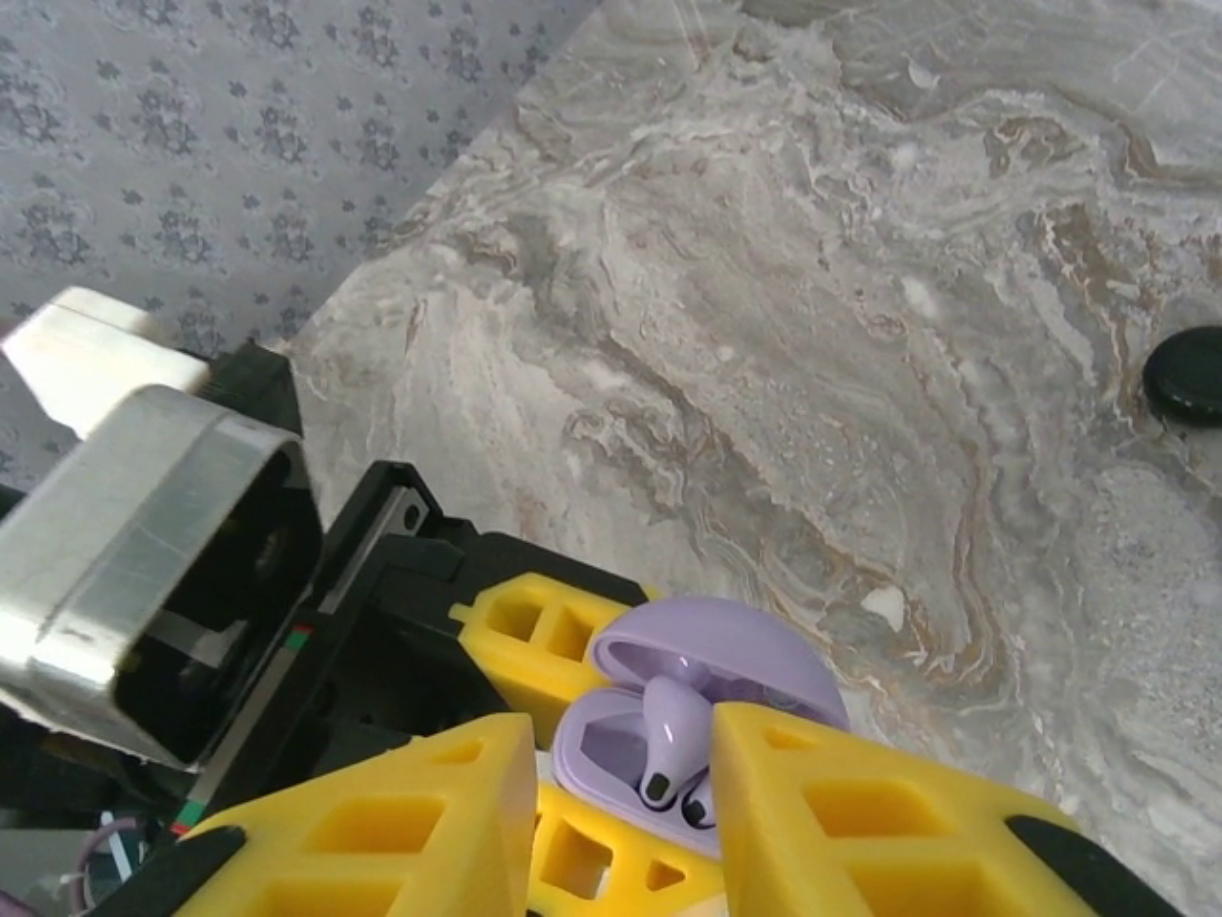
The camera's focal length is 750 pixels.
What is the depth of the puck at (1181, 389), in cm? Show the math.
Real size ~ 4.3 cm
Edge pixels: (1181, 331), (1181, 423)
Apparent size = 423 - 331 = 92 px
Distance = focal length * real size / apparent size = 750 * 4.3 / 92 = 35.1 cm
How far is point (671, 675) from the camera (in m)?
0.133
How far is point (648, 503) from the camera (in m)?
0.434
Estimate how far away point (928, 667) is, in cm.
33.7
